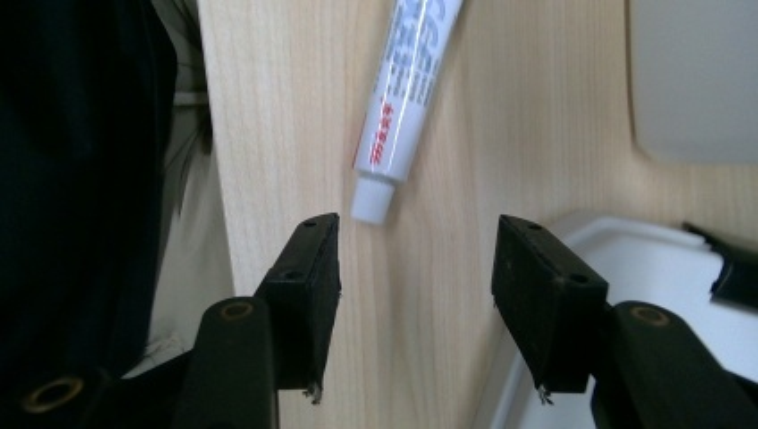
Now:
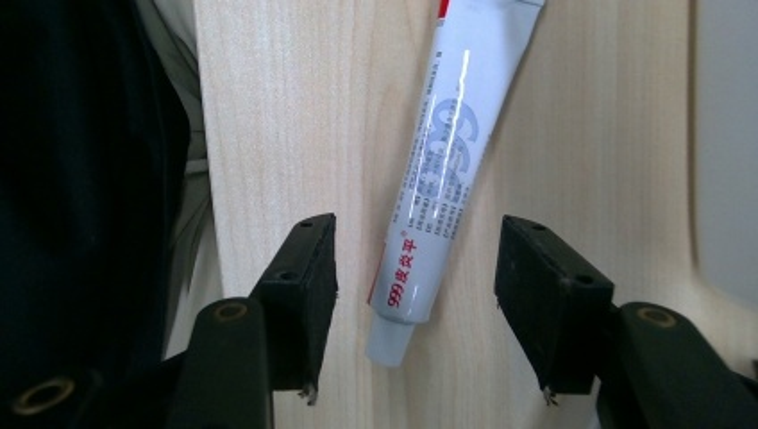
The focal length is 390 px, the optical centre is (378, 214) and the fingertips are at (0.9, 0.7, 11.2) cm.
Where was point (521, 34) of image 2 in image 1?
out of view
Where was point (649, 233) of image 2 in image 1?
[596, 112]
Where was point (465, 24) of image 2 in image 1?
out of view
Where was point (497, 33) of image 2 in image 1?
out of view
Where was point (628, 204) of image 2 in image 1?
[577, 86]
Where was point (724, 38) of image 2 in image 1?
out of view
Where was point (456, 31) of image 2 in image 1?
out of view
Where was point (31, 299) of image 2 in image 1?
[31, 199]
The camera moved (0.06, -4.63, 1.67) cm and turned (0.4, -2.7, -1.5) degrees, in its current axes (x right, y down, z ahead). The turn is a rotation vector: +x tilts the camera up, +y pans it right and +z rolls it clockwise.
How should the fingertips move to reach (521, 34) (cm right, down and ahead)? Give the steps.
Match in image 1: out of view, so can't triangulate
Estimated depth ≈ 12.9 cm
Right of the camera = (x − centre x) × depth ÷ focal length = (521 − 378) × 12.9 ÷ 390 = 4.7 cm
Down from the camera = (y − centre y) × depth ÷ focal length = (34 − 214) × 12.9 ÷ 390 = -6.0 cm
Offset = (right, down, depth) − fingertips = (4.7, -6.0, 12.9) − (0.9, 0.7, 11.2) = (3.8, -6.7, 1.7) cm
Between the fingers? no
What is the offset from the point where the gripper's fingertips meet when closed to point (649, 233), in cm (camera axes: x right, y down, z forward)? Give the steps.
Match in image 1: (596, 112)
Lens distortion: small
With the camera's turn undone = (596, 112) rotated by (-0.4, 2.7, 1.5) degrees = (623, 118)
Disparity in y = 118 − 233 = -115 px
Pixels from centre = 118 − 214 = -96 px
Depth = (focal length × move down − pixels from centre × move ahead) ÷ disparity = (390 × (-4.63) − (-96) × 1.67) ÷ (-115) = (-1805.7 − (-160.32)) ÷ (-115) = -1645.38 ÷ (-115) = 14.3 cm
Right of the camera ≈ 10.1 cm
Down from the camera ≈ 0.7 cm
Offset = (right, down, depth) − fingertips = (10.1, 0.7, 14.3) − (0.9, 0.7, 11.2) = (9.2, 0.0, 3.1) cm
Between the fingers? no
